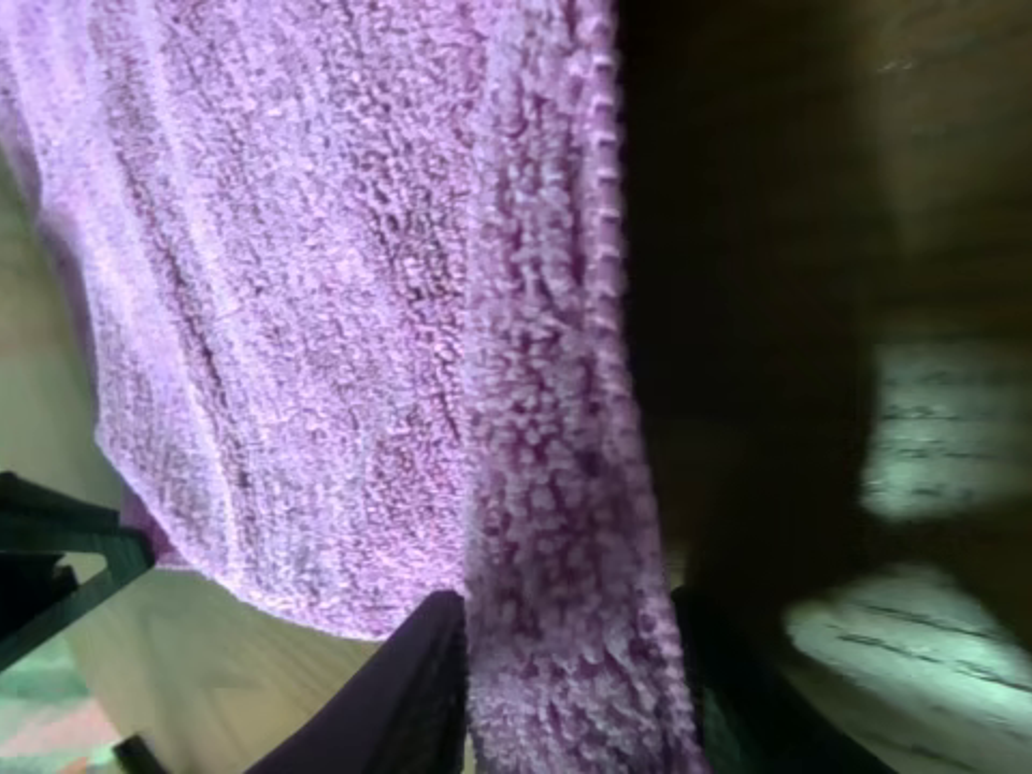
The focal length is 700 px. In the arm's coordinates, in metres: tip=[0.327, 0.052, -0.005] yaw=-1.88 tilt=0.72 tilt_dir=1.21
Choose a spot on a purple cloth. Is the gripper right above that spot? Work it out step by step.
Purple cloth: pixel (317, 170)
Where the gripper would land: (559, 639)
Gap right in the image ≈ -0.064 m
Gap up in the image ≈ 0.057 m
Image right, in the arm's axes = (cos(yaw), sin(yaw)) = (cos(-1.88), sin(-1.88)) = (-0.304, -0.953)
Image up, in the arm's axes = (-sin(yaw), cos(yaw)) = (0.953, -0.304)
Move = gap right × image right + gap up × image up = -0.064 × (-0.304, -0.953) + 0.057 × (0.953, -0.304) = (0.074, 0.044) m
New position = tip + move = (0.327, 0.052) + (0.074, 0.044) = (0.401, 0.096) m
Distance to move = √(0.074² + 0.044²) = 0.086 m
Lined up (within 0.02 m)? 0.086 ≥ 0.02, so no
